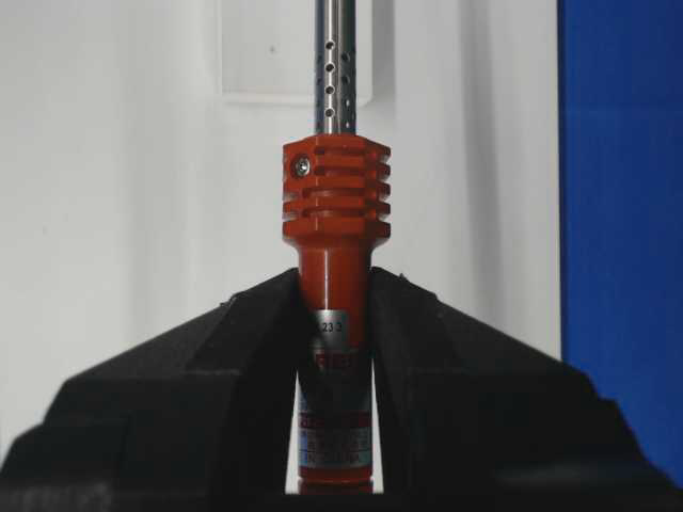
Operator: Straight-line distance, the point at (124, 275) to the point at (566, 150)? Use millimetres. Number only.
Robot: 188
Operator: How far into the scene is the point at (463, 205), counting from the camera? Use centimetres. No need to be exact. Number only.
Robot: 28
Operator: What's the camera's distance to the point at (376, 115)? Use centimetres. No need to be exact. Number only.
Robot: 27
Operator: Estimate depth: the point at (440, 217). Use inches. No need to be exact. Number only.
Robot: 11
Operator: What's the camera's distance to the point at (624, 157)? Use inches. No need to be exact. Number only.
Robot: 12
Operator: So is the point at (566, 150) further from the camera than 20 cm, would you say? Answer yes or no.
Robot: Yes
